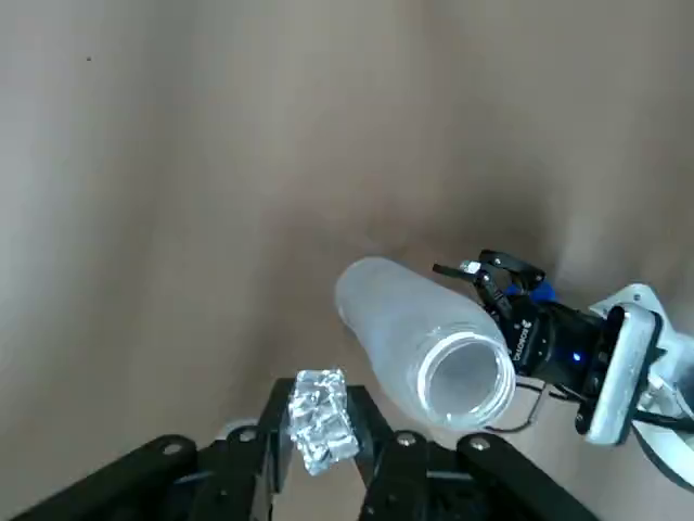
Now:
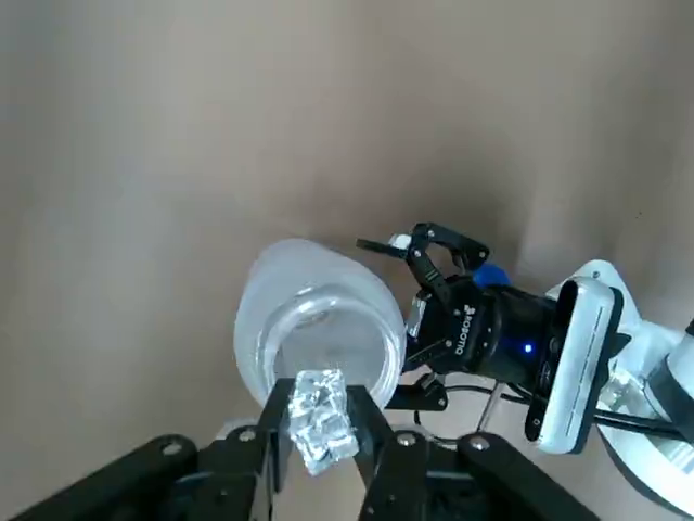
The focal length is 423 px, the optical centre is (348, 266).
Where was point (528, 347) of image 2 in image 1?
[577, 357]
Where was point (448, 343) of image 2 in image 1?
[509, 352]
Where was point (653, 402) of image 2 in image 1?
[682, 404]
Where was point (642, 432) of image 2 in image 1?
[672, 428]
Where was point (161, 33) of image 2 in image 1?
[260, 83]
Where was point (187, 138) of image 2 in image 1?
[280, 173]
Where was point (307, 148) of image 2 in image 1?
[381, 180]
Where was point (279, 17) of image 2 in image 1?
[360, 67]
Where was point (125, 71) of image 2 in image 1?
[230, 116]
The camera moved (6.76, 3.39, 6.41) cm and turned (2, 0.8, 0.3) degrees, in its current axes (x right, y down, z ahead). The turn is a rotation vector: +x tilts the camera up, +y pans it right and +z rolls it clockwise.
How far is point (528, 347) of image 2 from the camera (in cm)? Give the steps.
Match in image 1: (577, 357)
Lens distortion: small
Corrected for the turn = (577, 357) rotated by (-2, -0.8, -0.3) degrees = (572, 371)
Shift in x = 572 - 528 = 44 px
Pixels from centre = 572 - 348 = 224 px
Depth = (focal length * move right - pixels from centre * move ahead) / shift = (423 * 6.76 - 224 * 6.41) / 44 = (2859.48 - 1435.84) / 44 = 1423.64 / 44 = 32.4 cm
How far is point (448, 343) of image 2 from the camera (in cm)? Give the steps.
Match in image 1: (509, 352)
Lens distortion: small
Corrected for the turn = (509, 352) rotated by (-2, -0.8, -0.3) degrees = (504, 366)
Shift in x = 504 - 448 = 56 px
Pixels from centre = 504 - 348 = 156 px
Depth = (focal length * move right - pixels from centre * move ahead) / shift = (423 * 6.76 - 156 * 6.41) / 56 = (2859.48 - 999.96) / 56 = 1859.52 / 56 = 33.2 cm
